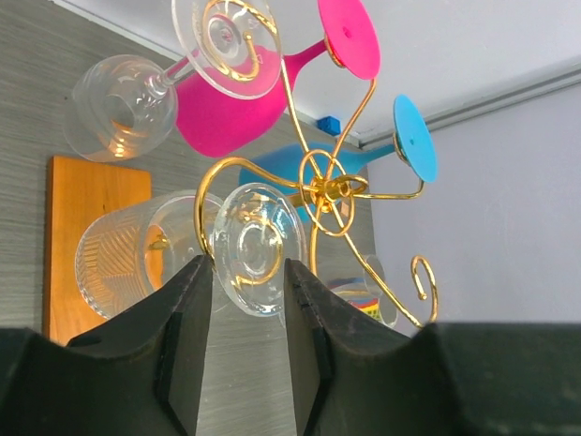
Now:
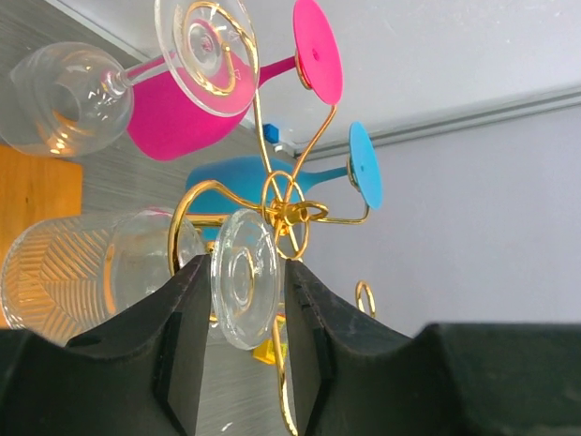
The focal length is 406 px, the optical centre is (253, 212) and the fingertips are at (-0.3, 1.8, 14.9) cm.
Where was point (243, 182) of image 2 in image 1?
[289, 166]
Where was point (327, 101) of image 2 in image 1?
[363, 77]
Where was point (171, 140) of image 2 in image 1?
[219, 136]
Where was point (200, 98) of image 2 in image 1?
[224, 86]
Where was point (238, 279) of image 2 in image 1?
[251, 251]
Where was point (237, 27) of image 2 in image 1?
[256, 14]
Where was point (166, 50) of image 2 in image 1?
[187, 45]
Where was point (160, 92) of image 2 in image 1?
[202, 91]
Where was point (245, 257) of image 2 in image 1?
[257, 228]
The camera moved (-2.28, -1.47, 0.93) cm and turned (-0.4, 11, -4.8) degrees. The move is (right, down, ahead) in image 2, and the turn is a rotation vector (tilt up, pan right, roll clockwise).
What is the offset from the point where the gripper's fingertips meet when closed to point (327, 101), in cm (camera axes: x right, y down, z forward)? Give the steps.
Match in image 1: (363, 77)
Lens distortion: small
Corrected for the turn = (363, 77) rotated by (0.4, -11, 4.8) degrees = (293, 85)
Parallax in x = 293 - 327 = -34 px
Pixels from centre = 293 - 253 = 40 px
Depth = (focal length · move right - pixels from centre · move ahead) / parallax = (406 · (-2.28) - 40 · 0.93) / (-34) = (-925.68 - 37.2) / (-34) = -962.88 / (-34) = 28.3 cm
Right of the camera = (x - centre x) · depth / focal length = (327 - 253) · 28.3 / 406 = 5.2 cm
Down from the camera = (y - centre y) · depth / focal length = (101 - 212) · 28.3 / 406 = -7.7 cm
From the fingertips = (right, down, depth) - fingertips = (5.2, -7.7, 28.3) - (-0.3, 1.8, 14.9) = (5.5, -9.5, 13.4) cm
Would closing now pinch that exact spot? no
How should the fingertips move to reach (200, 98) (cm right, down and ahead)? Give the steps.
Match in image 1: (224, 86)
Lens distortion: small
Corrected for the turn = (224, 86) rotated by (0.4, -11, 4.8) degrees = (155, 74)
Parallax in x = 155 - 200 = -45 px
Pixels from centre = 155 - 253 = -98 px
Depth = (focal length · move right - pixels from centre · move ahead) / parallax = (406 · (-2.28) - (-98) · 0.93) / (-45) = (-925.68 - (-91.14)) / (-45) = -834.54 / (-45) = 18.5 cm
Right of the camera = (x - centre x) · depth / focal length = (200 - 253) · 18.5 / 406 = -2.4 cm
Down from the camera = (y - centre y) · depth / focal length = (98 - 212) · 18.5 / 406 = -5.2 cm
From the fingertips = (right, down, depth) - fingertips = (-2.4, -5.2, 18.5) - (-0.3, 1.8, 14.9) = (-2.1, -7.0, 3.6) cm
Would closing now pinch that exact spot? no
